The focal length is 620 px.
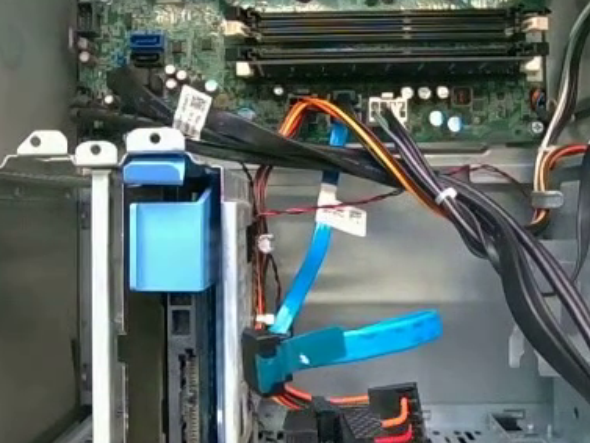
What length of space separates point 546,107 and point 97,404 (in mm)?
254

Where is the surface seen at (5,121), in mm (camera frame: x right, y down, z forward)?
(-108, -37, 228)

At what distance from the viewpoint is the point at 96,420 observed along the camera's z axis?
18.7cm

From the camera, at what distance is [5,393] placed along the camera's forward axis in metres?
0.241

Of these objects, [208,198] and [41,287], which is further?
[41,287]

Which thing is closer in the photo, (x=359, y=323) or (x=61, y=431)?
(x=61, y=431)

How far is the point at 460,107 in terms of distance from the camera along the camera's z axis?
316mm

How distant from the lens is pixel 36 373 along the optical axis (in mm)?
274

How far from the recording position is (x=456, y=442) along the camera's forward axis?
31.3 cm

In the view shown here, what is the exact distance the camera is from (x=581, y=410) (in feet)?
0.963

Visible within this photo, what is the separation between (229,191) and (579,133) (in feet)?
0.689

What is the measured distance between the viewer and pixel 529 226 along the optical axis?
11.53 inches

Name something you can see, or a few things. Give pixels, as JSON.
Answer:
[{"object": "coloured power plug", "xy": [395, 420]}]

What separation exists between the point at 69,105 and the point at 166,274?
161 millimetres

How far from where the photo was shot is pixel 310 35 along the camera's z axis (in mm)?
311

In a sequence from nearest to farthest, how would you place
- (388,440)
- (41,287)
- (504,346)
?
(388,440) < (41,287) < (504,346)

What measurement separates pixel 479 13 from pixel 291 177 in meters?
0.128

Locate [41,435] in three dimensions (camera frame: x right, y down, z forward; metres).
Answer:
(-0.112, 0.095, 0.275)
